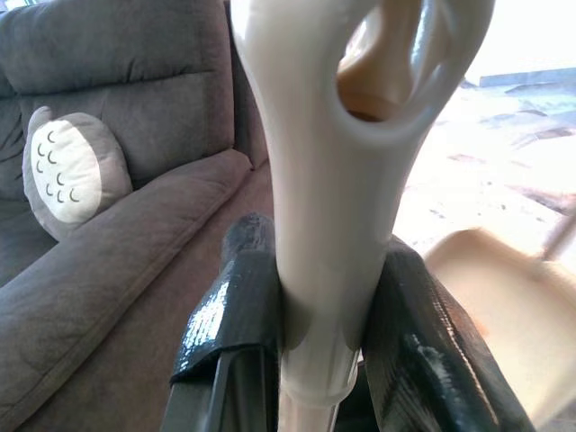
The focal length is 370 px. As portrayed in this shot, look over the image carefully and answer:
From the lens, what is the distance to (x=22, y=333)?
457 millimetres

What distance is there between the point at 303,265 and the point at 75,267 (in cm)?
58.9

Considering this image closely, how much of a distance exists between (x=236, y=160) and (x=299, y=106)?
2.617ft

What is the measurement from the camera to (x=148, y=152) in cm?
81.5

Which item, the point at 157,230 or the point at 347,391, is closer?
the point at 347,391

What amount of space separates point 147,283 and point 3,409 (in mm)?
226

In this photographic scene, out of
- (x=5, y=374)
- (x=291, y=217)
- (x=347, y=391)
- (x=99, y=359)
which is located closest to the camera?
(x=291, y=217)

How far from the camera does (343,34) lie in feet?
0.208

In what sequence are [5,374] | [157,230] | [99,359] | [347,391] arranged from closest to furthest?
1. [347,391]
2. [5,374]
3. [99,359]
4. [157,230]

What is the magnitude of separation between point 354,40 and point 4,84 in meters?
1.316

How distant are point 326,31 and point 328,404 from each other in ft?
0.300

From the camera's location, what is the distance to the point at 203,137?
812mm

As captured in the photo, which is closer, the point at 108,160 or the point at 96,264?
the point at 96,264

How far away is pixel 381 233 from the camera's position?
6.5 centimetres

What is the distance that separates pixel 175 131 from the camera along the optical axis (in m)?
0.800

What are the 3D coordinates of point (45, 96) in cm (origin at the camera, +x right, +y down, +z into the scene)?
(-67.3, -31.3, 98.9)

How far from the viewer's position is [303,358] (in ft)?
0.280

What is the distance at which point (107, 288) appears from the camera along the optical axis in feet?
1.753

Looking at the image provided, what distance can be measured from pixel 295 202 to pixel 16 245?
3.319ft

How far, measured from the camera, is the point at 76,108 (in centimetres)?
91.1

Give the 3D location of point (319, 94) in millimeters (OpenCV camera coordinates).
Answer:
(5, -21, 67)

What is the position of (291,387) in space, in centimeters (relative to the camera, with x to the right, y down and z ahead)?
(0.0, 4.6, 9.4)

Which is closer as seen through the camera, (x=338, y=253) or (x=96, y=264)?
(x=338, y=253)
